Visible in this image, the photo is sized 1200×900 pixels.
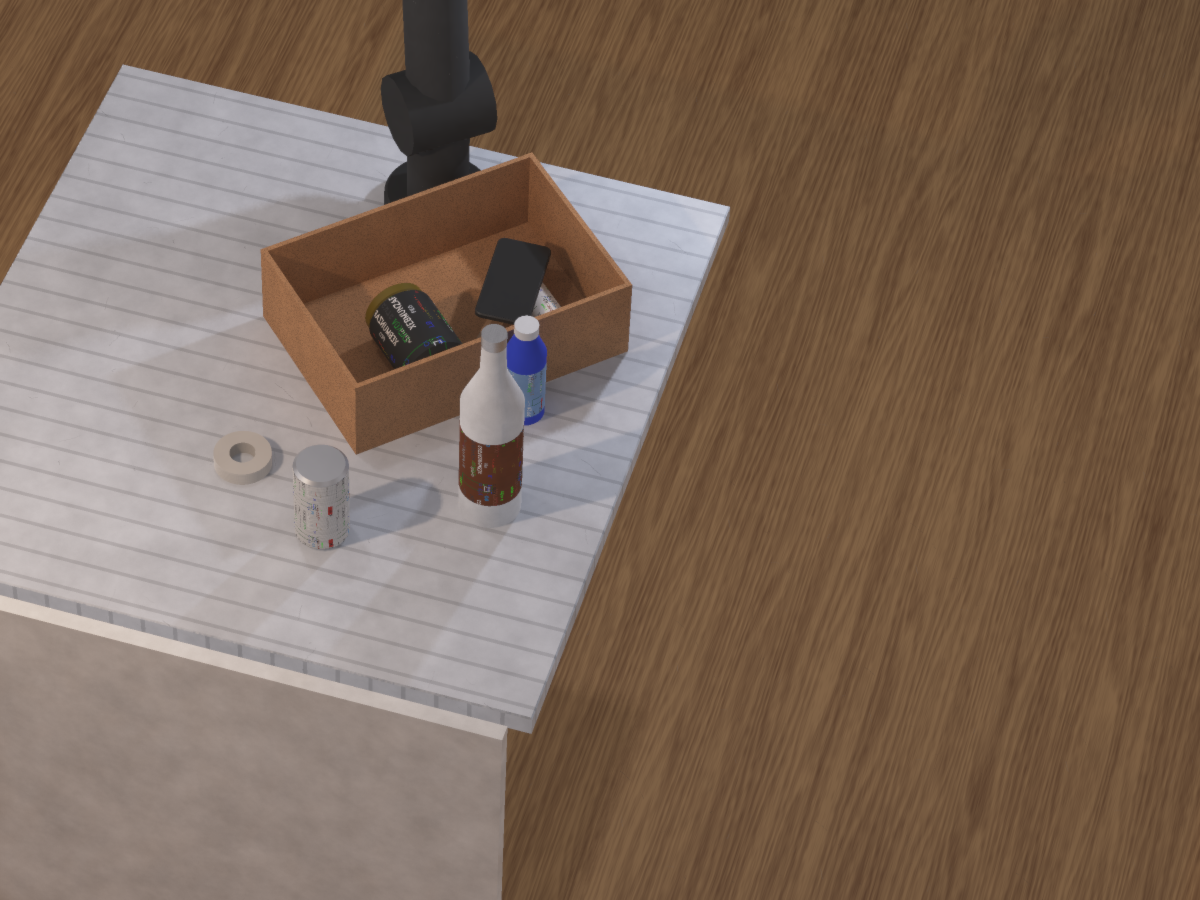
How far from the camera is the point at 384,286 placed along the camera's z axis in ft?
16.187

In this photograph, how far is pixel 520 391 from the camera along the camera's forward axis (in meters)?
4.561

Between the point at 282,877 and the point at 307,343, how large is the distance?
2.160 feet

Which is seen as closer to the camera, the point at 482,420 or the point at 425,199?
the point at 482,420

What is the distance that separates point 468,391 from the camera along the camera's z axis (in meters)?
4.546

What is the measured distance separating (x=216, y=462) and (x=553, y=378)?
0.439m

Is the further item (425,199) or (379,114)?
(379,114)

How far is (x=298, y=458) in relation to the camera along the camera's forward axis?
15.026 feet

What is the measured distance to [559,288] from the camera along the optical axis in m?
4.943

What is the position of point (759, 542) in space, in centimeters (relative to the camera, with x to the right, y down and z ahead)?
(23.4, 13.6, 571.8)

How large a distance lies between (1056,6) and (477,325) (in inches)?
76.88

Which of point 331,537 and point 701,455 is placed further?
point 701,455

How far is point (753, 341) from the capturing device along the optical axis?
5.984m

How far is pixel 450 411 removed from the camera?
4.784 m

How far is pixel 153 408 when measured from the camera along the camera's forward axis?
4.786m

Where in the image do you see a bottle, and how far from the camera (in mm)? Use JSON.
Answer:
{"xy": [528, 366], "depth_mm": 4711}

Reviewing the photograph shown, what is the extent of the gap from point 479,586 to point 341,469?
0.714ft

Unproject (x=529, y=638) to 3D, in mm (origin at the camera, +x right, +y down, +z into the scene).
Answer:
(-83, 221, 4571)

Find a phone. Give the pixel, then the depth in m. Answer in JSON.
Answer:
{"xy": [512, 281], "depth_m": 4.860}
